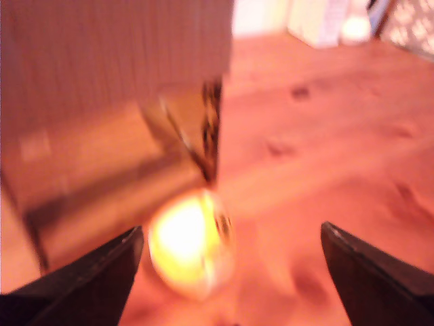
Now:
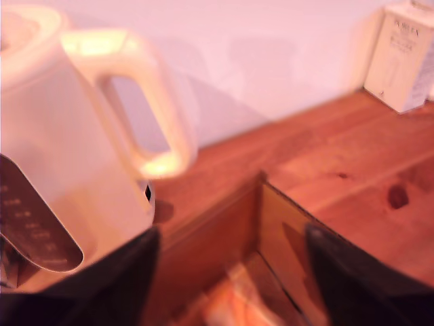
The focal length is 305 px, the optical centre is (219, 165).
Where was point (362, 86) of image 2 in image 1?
[285, 30]
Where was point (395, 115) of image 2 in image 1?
[312, 50]
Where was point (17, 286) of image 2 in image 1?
out of view
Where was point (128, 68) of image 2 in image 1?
out of view
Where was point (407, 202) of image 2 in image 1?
[309, 98]
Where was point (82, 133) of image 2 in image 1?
out of view
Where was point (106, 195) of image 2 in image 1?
out of view
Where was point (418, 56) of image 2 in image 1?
out of view
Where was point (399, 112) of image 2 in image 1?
[315, 47]
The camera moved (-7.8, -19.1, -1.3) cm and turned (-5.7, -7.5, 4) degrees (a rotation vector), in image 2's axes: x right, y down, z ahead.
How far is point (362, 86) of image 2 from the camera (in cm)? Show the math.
Match in image 1: (285, 30)
Lens distortion: small
Corrected for the turn = (285, 30) rotated by (5.7, 7.5, -4) degrees = (321, -20)
Parallax in y = -20 - 86 = -106 px
Pixels from centre = -20 - 165 = -185 px
Depth = (focal length * move down - pixels from centre * move ahead) / parallax = (305 * (-19.1) - (-185) * (-1.3)) / (-106) = (-5825.5 - 240.5) / (-106) = -6066 / (-106) = 57.2 cm
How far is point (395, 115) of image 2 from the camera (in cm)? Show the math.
Match in image 1: (312, 50)
Lens distortion: small
Corrected for the turn = (312, 50) rotated by (5.7, 7.5, -4) degrees = (353, -2)
Parallax in y = -2 - 115 = -117 px
Pixels from centre = -2 - 165 = -167 px
Depth = (focal length * move down - pixels from centre * move ahead) / parallax = (305 * (-19.1) - (-167) * (-1.3)) / (-117) = (-5825.5 - 217.1) / (-117) = -6042.6 / (-117) = 51.6 cm
